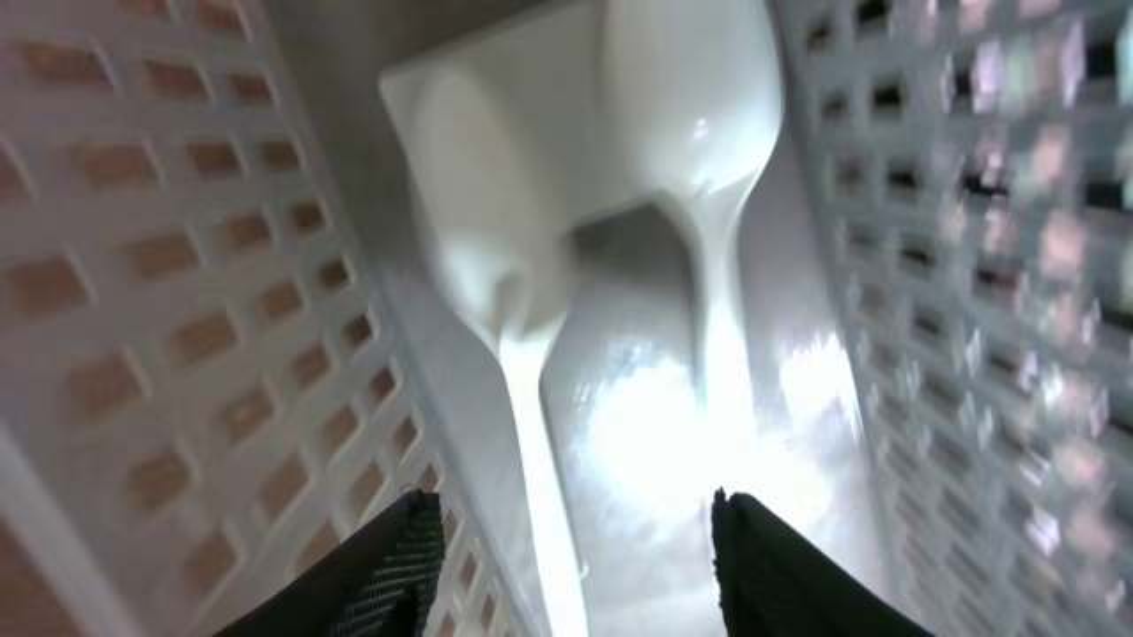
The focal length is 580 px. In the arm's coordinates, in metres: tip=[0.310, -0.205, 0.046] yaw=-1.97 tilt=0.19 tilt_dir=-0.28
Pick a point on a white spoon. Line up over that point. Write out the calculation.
White spoon: at (501, 259)
Where the gripper would land: (572, 395)
Offset right in the image ~ -0.017 m
Offset up in the image ~ 0.035 m
Image right, in the arm's axes = (cos(yaw), sin(yaw)) = (cos(-1.97), sin(-1.97)) = (-0.389, -0.921)
Image up, in the arm's axes = (-sin(yaw), cos(yaw)) = (0.921, -0.389)
Move = offset right * image right + offset up * image up = -0.017 * (-0.389, -0.921) + 0.035 * (0.921, -0.389) = (0.039, 0.002) m
New position = tip + move = (0.310, -0.205) + (0.039, 0.002) = (0.349, -0.203) m
Distance to move = sqrt(0.039**2 + 0.002**2) = 0.039 m
Lined up already (within 0.02 m)? 0.039 >= 0.02, so no
